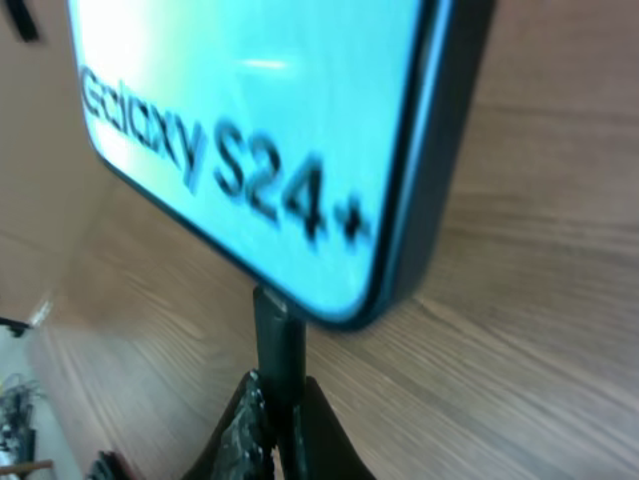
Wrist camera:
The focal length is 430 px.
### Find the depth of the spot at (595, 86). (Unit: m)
0.402 m.

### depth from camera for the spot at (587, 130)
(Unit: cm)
39.1 cm.

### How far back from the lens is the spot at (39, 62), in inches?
27.7 in.

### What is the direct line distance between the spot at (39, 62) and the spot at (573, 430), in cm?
88.1 cm.

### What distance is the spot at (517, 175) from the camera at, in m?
0.410 m.

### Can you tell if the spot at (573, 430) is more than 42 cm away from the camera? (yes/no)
No.

